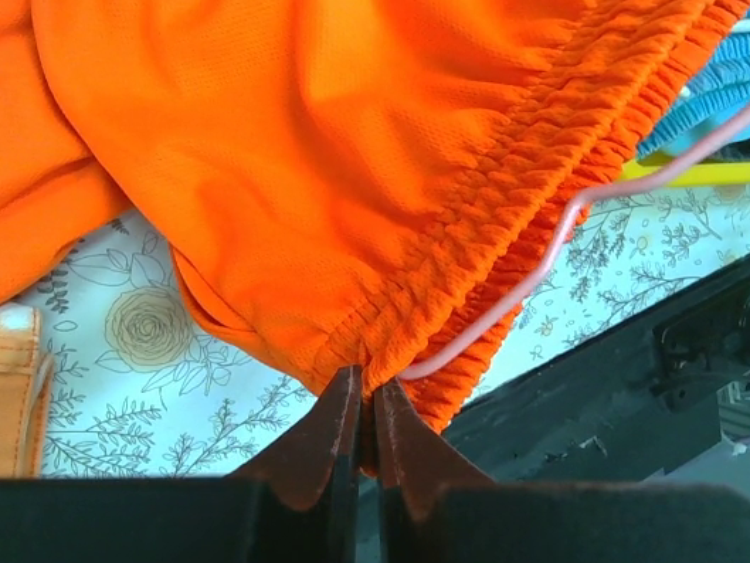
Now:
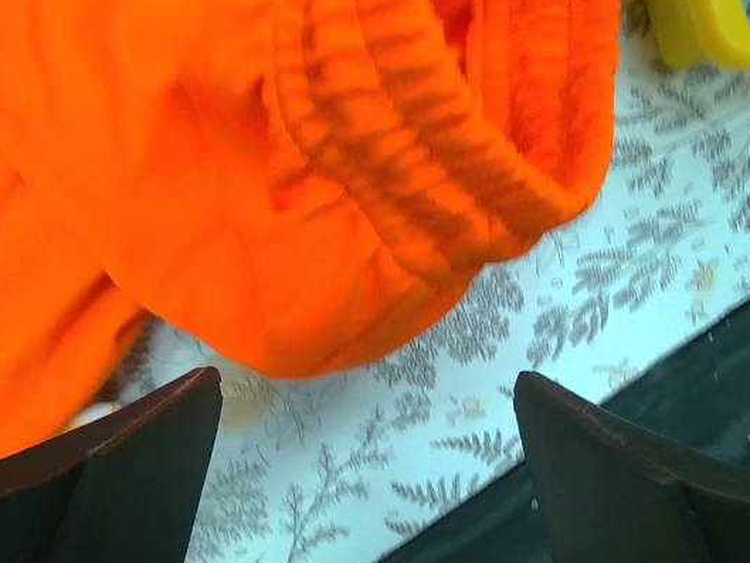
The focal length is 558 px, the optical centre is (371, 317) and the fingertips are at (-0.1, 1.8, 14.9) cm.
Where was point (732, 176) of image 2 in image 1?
[578, 260]
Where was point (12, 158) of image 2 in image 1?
[36, 6]
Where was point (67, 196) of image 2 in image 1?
[84, 72]
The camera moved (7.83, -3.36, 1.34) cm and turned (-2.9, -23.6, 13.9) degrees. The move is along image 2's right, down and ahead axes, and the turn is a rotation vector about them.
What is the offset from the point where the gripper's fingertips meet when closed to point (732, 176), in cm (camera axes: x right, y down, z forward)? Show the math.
Match in image 1: (578, 260)
Lens distortion: small
With the camera's turn undone = (578, 260) rotated by (2.9, 23.6, -13.9) degrees = (877, 113)
Parallax in x = 877 − 732 = 145 px
Pixels from centre = 877 − 371 = 506 px
Depth = (focal length × move right − pixels from centre × move ahead) ÷ parallax = (558 × 7.83 − 506 × 1.34) ÷ 145 = (4369.14 − 678.04) ÷ 145 = 3691.1 ÷ 145 = 25.5 cm
Right of the camera ≈ 16.8 cm
Down from the camera ≈ -6.5 cm
From the fingertips = (right, down, depth) − fingertips = (16.8, -6.5, 25.5) − (-0.1, 1.8, 14.9) = (16.9, -8.3, 10.6) cm
Between the fingers? no
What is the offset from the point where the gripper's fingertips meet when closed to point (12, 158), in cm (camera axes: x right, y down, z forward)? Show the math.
Match in image 1: (36, 6)
Lens distortion: small
With the camera's turn undone = (36, 6) rotated by (2.9, 23.6, -13.9) degrees = (237, 74)
Parallax in x = 237 − 12 = 225 px
Pixels from centre = 237 − 371 = -134 px
Depth = (focal length × move right − pixels from centre × move ahead) ÷ parallax = (558 × 7.83 − (-134) × 1.34) ÷ 225 = (4369.14 − (-179.56)) ÷ 225 = 4548.7 ÷ 225 = 20.2 cm
Right of the camera ≈ -13.2 cm
Down from the camera ≈ -5.8 cm
From the fingertips = (right, down, depth) − fingertips = (-13.2, -5.8, 20.2) − (-0.1, 1.8, 14.9) = (-13.1, -7.6, 5.3) cm
Between the fingers? no
